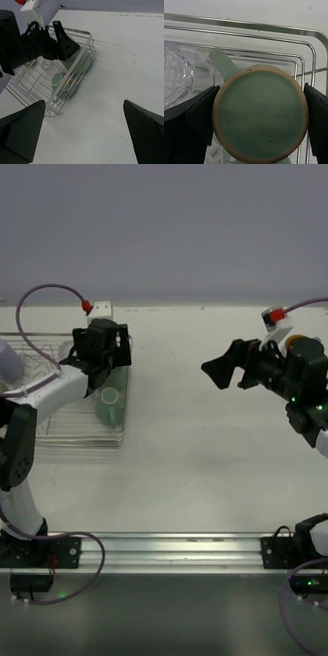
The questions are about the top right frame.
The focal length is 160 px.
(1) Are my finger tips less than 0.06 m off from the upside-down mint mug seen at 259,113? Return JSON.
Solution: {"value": true}
